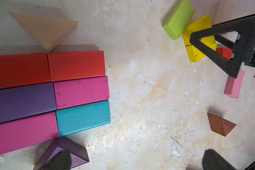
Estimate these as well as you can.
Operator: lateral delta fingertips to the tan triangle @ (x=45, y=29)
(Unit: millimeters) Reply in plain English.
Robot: For the fingers to line up with the tan triangle @ (x=45, y=29), the hand should shift 84 mm left.
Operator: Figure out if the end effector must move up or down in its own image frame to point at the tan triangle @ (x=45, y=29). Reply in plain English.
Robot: In the camera picture, the jaws need to travel toward the tan triangle @ (x=45, y=29) by going up.
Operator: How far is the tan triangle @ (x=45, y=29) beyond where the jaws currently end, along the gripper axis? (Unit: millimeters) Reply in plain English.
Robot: Along the gripper's pointing direction, the tan triangle @ (x=45, y=29) lies ahead of the fingertips by 75 mm.
